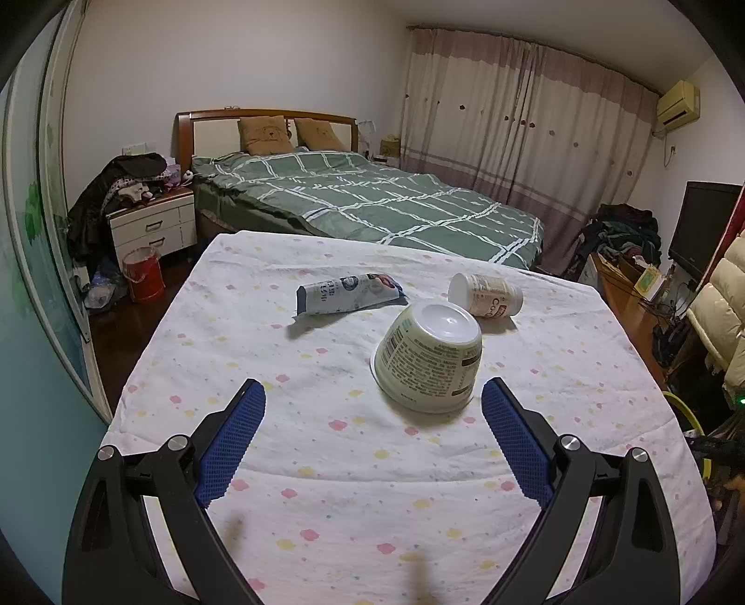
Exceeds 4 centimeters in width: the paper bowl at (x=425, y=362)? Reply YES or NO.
YES
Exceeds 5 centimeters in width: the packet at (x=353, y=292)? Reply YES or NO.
NO
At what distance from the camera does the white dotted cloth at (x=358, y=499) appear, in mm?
That's 135 millimeters.
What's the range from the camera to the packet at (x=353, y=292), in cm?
27.0 centimeters or so.
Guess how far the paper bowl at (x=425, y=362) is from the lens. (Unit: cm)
Close to 18.6 centimeters.
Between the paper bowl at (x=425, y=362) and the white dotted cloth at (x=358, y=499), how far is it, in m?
It's about 0.098 meters.
